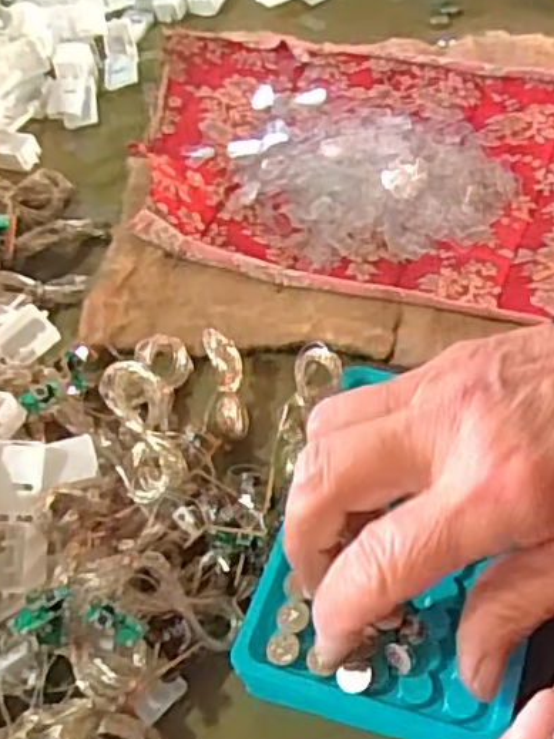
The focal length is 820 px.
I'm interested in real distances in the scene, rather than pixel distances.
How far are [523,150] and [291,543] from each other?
0.882ft

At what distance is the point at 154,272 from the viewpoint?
1.337 feet

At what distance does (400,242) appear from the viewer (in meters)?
0.404

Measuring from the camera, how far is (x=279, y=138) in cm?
45.6

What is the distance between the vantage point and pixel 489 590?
246 millimetres

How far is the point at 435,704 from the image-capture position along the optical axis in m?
0.264

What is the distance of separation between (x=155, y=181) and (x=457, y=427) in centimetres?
25.8

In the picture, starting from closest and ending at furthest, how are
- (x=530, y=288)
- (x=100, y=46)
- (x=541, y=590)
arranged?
(x=541, y=590) → (x=530, y=288) → (x=100, y=46)

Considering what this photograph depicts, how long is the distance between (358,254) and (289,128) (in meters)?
0.100

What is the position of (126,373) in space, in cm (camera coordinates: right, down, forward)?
(-5.8, 0.2, 33.1)

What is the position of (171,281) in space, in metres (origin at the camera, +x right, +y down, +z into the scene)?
(-0.049, -0.041, 0.404)

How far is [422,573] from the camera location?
0.227 m

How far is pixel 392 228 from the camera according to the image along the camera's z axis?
16.11 inches

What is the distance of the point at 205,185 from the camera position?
0.442 m

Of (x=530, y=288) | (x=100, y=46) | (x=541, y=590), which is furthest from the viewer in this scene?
(x=100, y=46)

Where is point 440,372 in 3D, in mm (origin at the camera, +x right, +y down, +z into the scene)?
(51, 1, 253)

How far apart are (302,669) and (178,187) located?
0.849ft

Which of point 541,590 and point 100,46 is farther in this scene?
point 100,46

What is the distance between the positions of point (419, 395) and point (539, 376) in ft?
0.119

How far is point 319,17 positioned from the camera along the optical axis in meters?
0.529

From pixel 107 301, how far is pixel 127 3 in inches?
9.73
